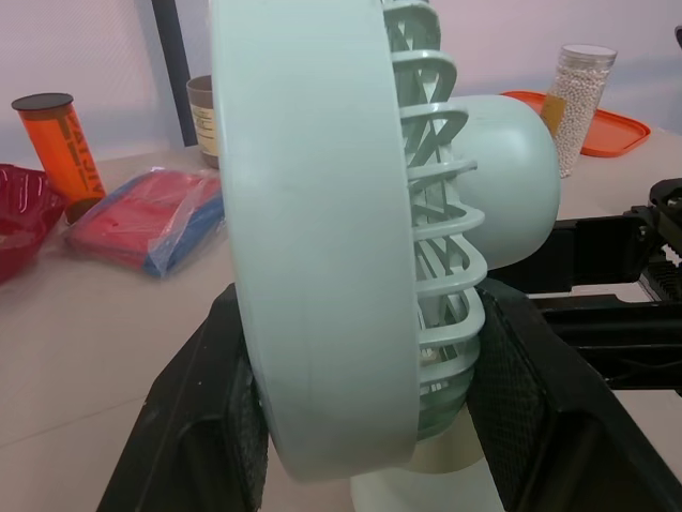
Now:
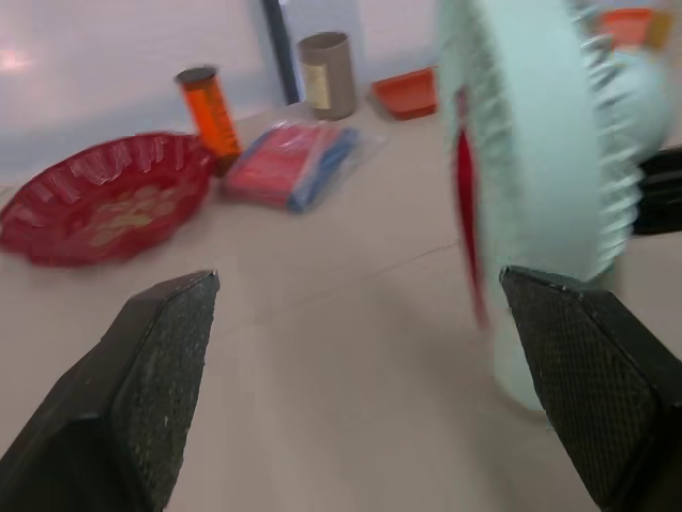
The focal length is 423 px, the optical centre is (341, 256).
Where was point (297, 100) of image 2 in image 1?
[195, 142]
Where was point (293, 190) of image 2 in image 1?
[151, 250]
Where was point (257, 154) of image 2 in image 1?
[119, 203]
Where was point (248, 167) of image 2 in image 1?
[104, 217]
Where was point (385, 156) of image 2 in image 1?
hidden
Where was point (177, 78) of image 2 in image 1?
[16, 103]
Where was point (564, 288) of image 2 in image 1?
on the gripper
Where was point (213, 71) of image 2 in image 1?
[69, 99]
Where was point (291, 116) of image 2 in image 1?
[178, 160]
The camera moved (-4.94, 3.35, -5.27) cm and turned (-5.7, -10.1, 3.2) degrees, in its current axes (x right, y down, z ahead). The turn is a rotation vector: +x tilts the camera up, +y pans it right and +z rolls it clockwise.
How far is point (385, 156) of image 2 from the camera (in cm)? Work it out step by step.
Same point in image 1: hidden, so can't triangulate
Estimated depth ≈ 49.6 cm
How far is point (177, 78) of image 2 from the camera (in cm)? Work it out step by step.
Same point in image 1: (16, 103)
Lens distortion: small
Corrected for the turn = (16, 103) rotated by (5.7, 10.1, -3.2) degrees = (104, 89)
Parallax in x = 104 − 177 = -73 px
Pixels from centre = 104 − 341 = -237 px
Depth = (focal length × move right − pixels from centre × move ahead) ÷ parallax = (423 × (-4.94) − (-237) × (-5.27)) ÷ (-73) = (-2089.62 − 1248.99) ÷ (-73) = -3338.61 ÷ (-73) = 45.7 cm
